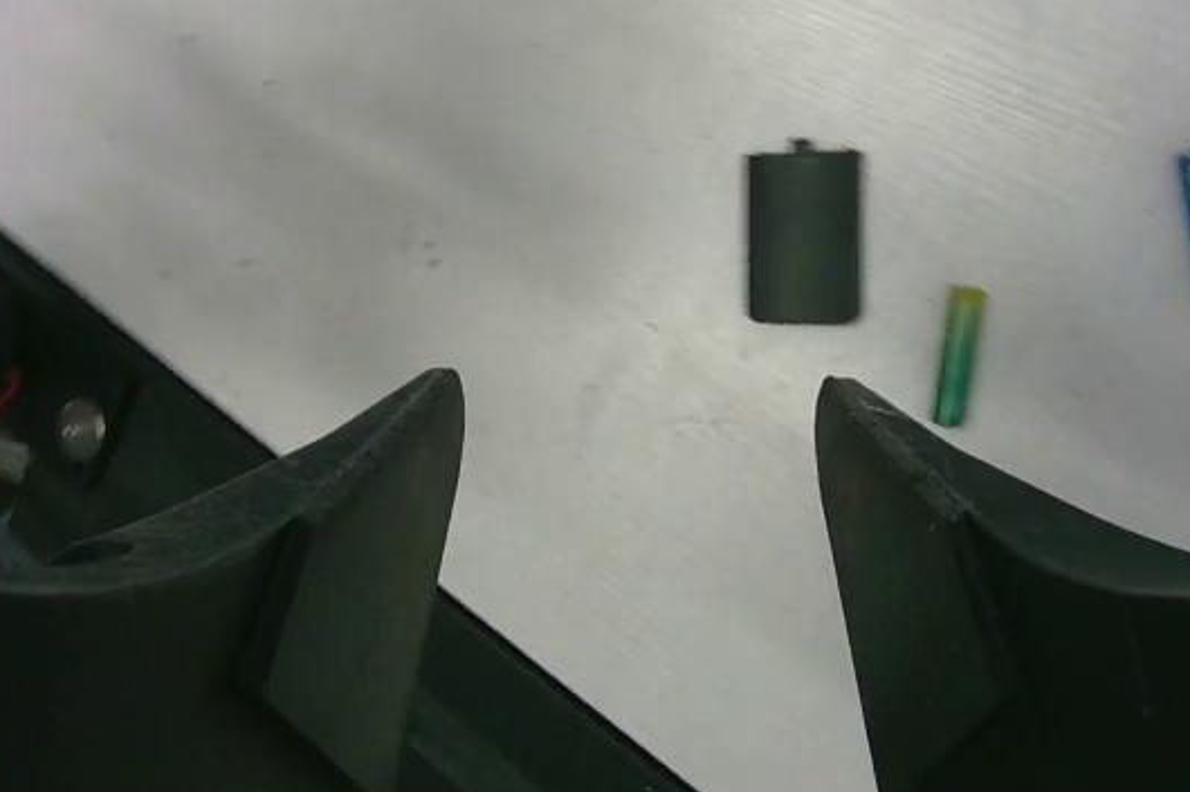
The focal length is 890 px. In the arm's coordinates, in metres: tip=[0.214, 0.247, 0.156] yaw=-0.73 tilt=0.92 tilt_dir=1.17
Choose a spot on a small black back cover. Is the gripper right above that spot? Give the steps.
Small black back cover: at (804, 191)
Where the gripper would land: (828, 329)
Offset right in the image ≈ -0.007 m
Offset up in the image ≈ 0.045 m
Image right, in the arm's axes = (cos(yaw), sin(yaw)) = (cos(-0.73), sin(-0.73)) = (0.745, -0.667)
Image up, in the arm's axes = (-sin(yaw), cos(yaw)) = (0.667, 0.745)
Move = offset right * image right + offset up * image up = -0.007 * (0.745, -0.667) + 0.045 * (0.667, 0.745) = (0.025, 0.038) m
Target = tip + move = (0.214, 0.247) + (0.025, 0.038) = (0.239, 0.285) m
Distance to move = sqrt(0.025^2 + 0.038^2) = 0.045 m
Lined up (within 0.02 m)? 0.045 >= 0.02, so no
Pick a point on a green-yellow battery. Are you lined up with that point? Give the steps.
Green-yellow battery: at (964, 301)
Where the gripper would land: (828, 329)
Offset right in the image ≈ 0.042 m
Offset up in the image ≈ 0.010 m
Image right, in the arm's axes = (cos(yaw), sin(yaw)) = (cos(-0.73), sin(-0.73)) = (0.745, -0.667)
Image up, in the arm's axes = (-sin(yaw), cos(yaw)) = (0.667, 0.745)
Move = offset right * image right + offset up * image up = 0.042 * (0.745, -0.667) + 0.010 * (0.667, 0.745) = (0.038, -0.021) m
Target = tip + move = (0.214, 0.247) + (0.038, -0.021) = (0.252, 0.226) m
Distance to move = sqrt(0.038^2 + (-0.021)^2) = 0.043 m
Lined up (within 0.02 m)? 0.043 >= 0.02, so no
